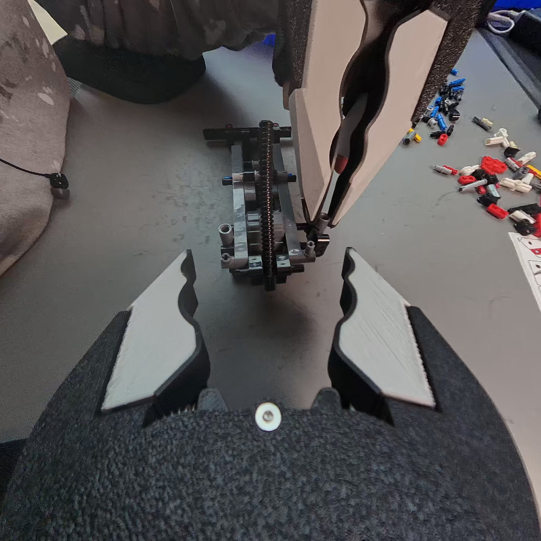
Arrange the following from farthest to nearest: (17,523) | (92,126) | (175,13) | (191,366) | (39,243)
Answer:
1. (92,126)
2. (175,13)
3. (39,243)
4. (191,366)
5. (17,523)

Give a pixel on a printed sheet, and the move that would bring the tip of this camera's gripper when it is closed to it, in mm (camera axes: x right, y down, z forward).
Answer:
[527,257], offset (227, 3, 48)

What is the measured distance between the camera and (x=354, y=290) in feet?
0.318

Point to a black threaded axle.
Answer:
(267, 204)

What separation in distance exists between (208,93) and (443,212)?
0.988ft

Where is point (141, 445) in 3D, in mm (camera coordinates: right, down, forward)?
(-27, 36, 47)

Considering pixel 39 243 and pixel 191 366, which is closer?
pixel 191 366

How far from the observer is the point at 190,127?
0.256 m

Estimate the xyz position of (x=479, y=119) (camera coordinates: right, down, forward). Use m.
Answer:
(0.250, -0.181, 0.272)

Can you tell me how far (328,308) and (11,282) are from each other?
0.245 m

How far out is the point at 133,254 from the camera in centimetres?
18.9

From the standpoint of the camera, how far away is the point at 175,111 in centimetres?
26.6

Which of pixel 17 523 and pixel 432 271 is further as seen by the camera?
pixel 432 271

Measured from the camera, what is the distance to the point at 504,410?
0.151 metres

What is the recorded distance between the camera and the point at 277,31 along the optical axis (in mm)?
146

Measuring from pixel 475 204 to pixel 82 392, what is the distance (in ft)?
1.039

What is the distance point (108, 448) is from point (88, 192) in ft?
0.789

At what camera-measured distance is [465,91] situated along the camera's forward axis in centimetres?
30.4

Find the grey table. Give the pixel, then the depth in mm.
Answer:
(117, 190), 216 mm

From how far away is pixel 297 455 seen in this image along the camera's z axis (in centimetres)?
4.6
